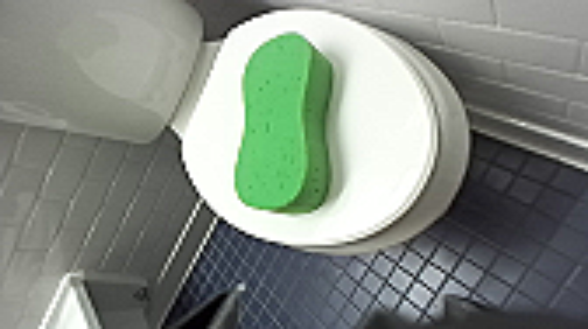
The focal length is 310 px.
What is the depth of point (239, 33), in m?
0.575
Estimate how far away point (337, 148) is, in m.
0.398
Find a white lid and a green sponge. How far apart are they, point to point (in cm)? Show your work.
White lid: pixel (383, 120), depth ≈ 36.8 cm
Green sponge: pixel (281, 173), depth ≈ 36.6 cm
Difference across the image ≈ 13.8 cm
Depth difference = 36.8 − 36.6 = 0.2 cm
Straight-line distance = √(difference across the image² + depth difference²) = √(13.8² + 0.2²) = 13.8 cm
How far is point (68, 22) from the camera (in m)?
0.515
